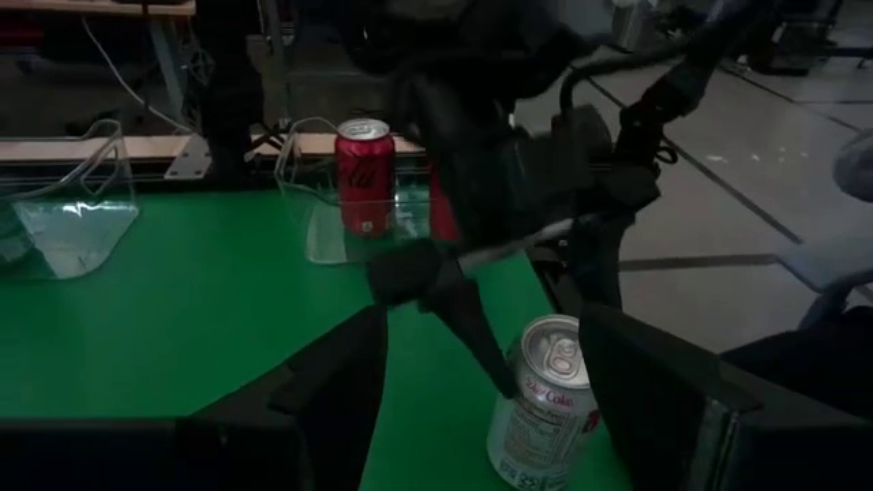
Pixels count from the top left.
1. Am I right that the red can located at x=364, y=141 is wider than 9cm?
No
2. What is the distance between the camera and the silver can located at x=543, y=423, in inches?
It's 10.0in away.
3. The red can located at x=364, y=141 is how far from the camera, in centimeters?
Close to 45.9cm.
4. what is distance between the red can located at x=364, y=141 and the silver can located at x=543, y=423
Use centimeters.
Looks like 32.6cm.
